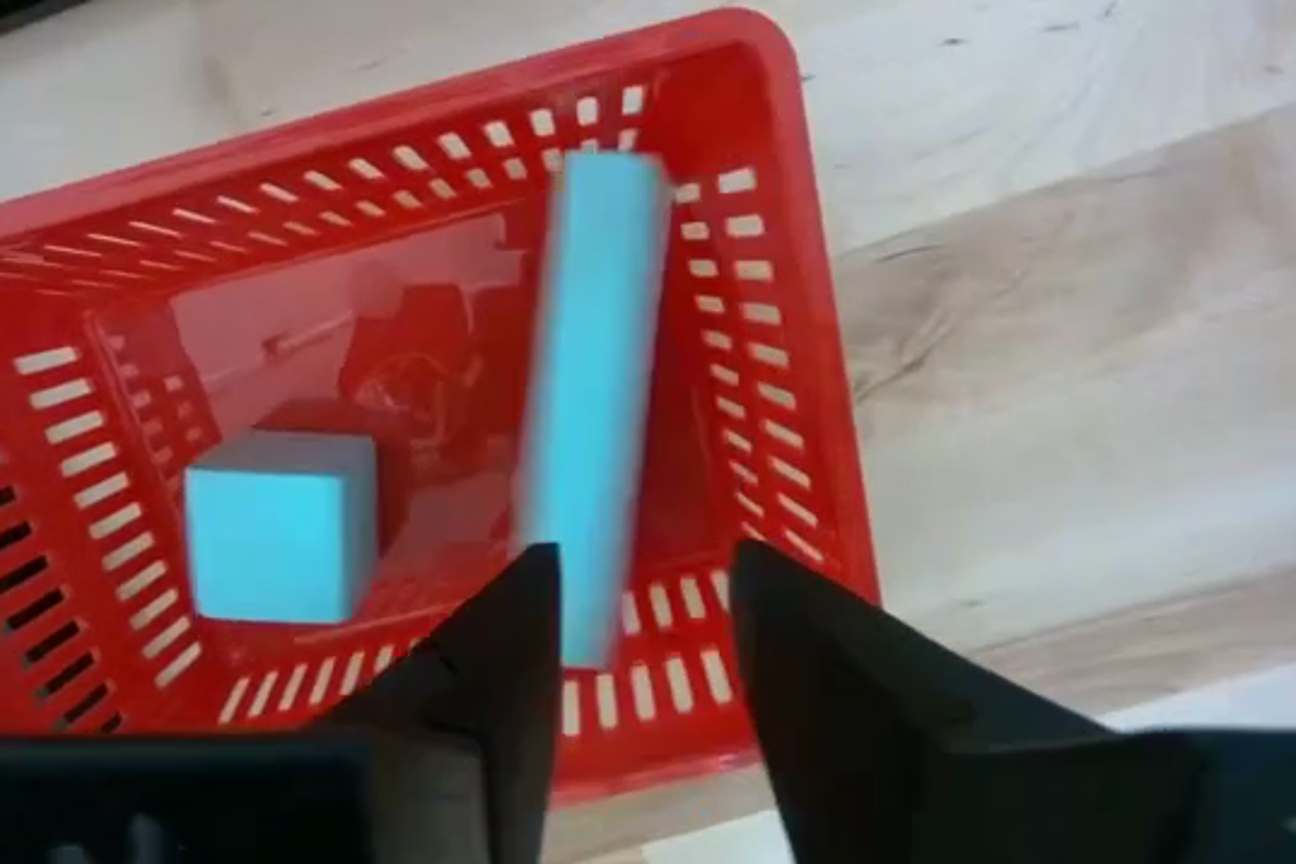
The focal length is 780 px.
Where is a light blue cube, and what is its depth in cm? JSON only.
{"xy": [281, 524], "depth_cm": 14.5}
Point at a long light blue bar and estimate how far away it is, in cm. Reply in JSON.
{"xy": [602, 363], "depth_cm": 13.4}
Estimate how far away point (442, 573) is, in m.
0.181
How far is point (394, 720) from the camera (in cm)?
6.0
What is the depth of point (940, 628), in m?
0.186
